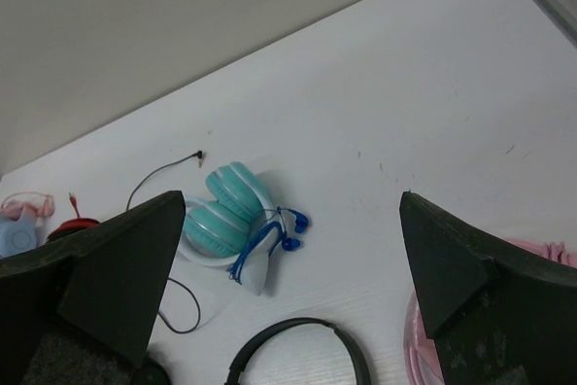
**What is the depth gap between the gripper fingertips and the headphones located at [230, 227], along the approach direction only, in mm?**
146

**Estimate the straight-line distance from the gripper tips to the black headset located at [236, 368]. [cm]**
35.5

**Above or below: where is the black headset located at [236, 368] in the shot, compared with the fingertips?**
below

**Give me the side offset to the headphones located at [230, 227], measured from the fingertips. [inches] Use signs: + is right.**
-3.3

